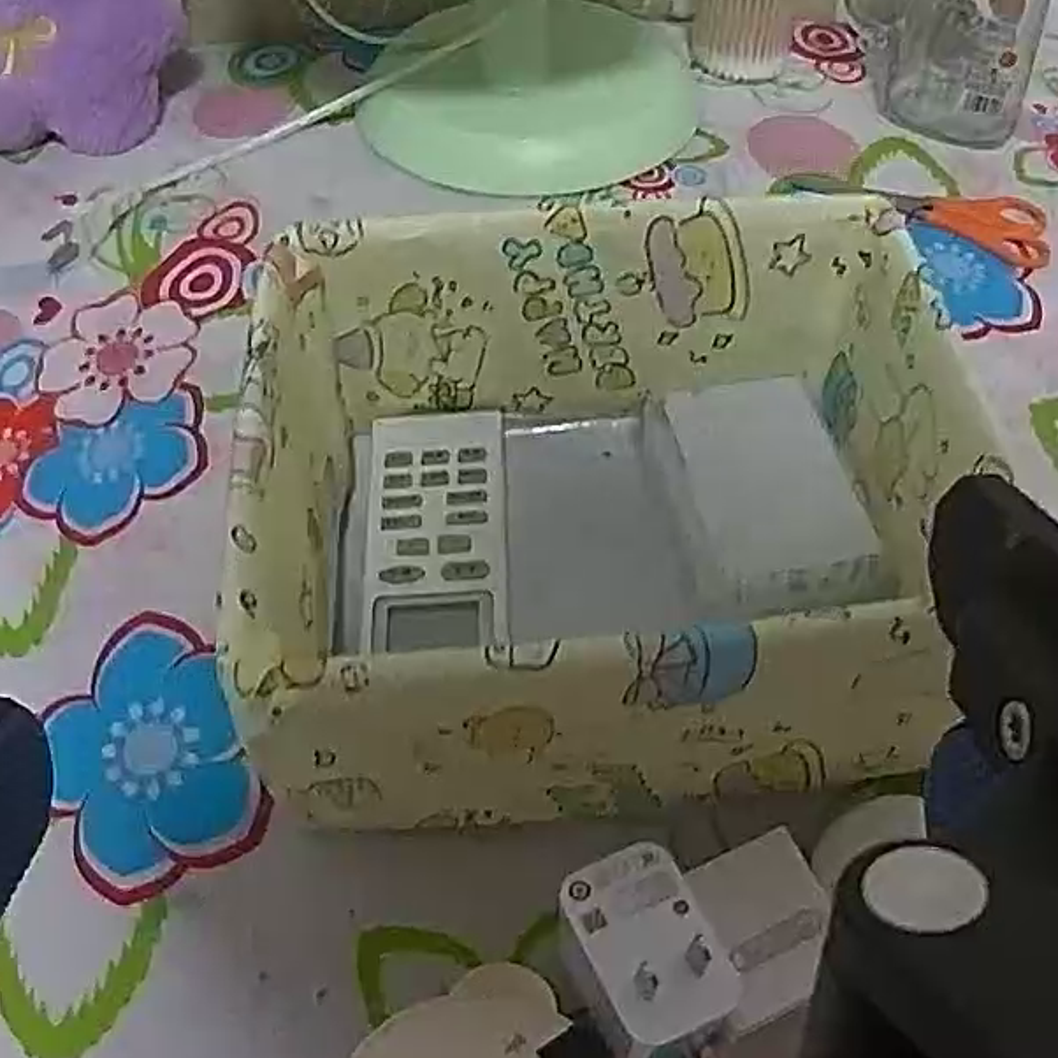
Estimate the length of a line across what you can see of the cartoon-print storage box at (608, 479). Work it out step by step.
True span ≈ 17.8 cm
Edge pixels: (602, 203), (616, 813)
Apparent span = √((616 - 602)² + (813 - 203)²) = 610 px
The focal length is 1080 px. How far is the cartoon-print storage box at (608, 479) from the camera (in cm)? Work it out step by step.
Distance from the camera = focal length × true span / apparent span = 1080 × 17.8 / 610 = 31.5 cm
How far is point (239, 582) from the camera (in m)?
0.237
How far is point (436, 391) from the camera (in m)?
0.362
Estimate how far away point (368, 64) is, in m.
0.578
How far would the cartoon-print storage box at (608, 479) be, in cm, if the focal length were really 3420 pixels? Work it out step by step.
Distance from the camera = focal length × true span / apparent span = 3420 × 17.8 / 610 = 99.8 cm
